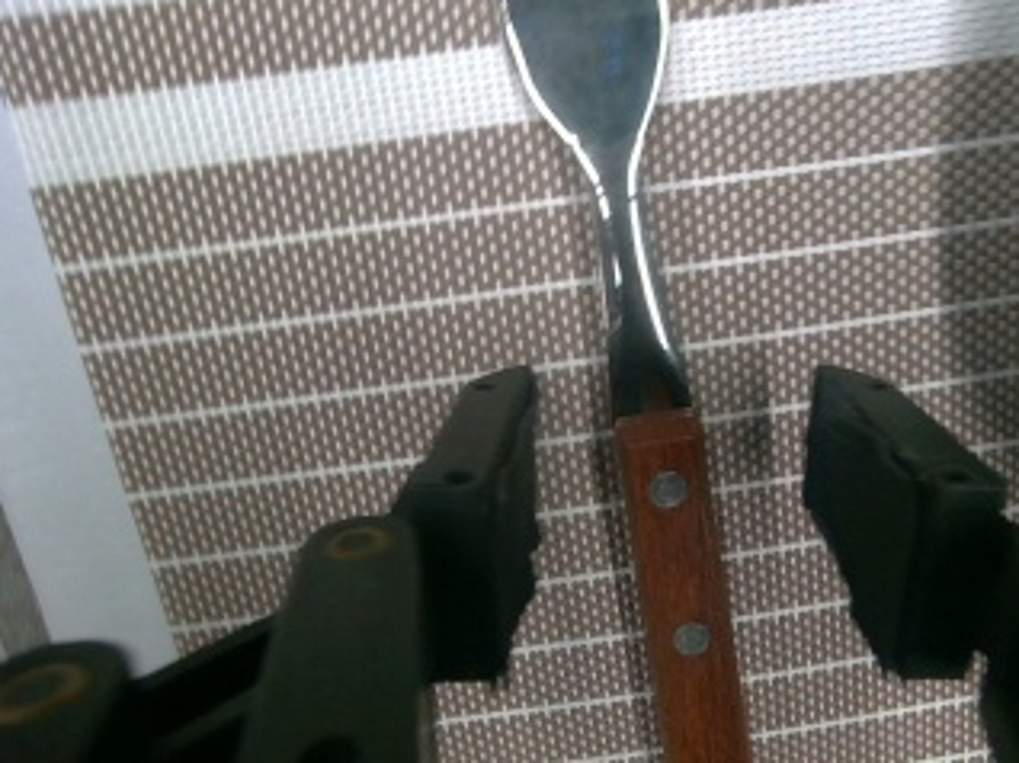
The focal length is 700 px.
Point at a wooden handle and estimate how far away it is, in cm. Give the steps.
Location: (661, 440)
Opposite edges: (643, 595), (722, 583)
Size in pixels = √((722 - 643)² + (595 - 583)²) = 80 px
True size ≈ 1.2 cm
Distance = focal length · true size / size in pixels = 700 · 1.2 / 80 = 10.5 cm
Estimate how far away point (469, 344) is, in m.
0.113
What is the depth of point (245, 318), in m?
0.111
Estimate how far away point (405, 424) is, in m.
0.116
